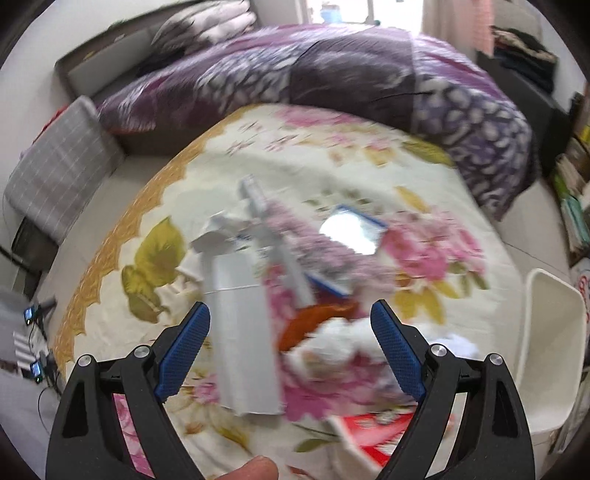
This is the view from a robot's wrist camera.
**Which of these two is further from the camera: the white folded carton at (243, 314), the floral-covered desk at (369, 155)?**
the floral-covered desk

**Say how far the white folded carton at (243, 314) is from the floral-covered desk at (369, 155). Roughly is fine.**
265mm

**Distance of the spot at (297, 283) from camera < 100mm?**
no

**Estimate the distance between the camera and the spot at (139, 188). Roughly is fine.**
796mm

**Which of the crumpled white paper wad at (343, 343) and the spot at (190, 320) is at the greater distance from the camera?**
the crumpled white paper wad at (343, 343)

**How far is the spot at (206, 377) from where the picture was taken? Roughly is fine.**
183mm

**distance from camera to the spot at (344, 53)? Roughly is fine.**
360mm

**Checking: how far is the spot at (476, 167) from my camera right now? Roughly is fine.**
304mm

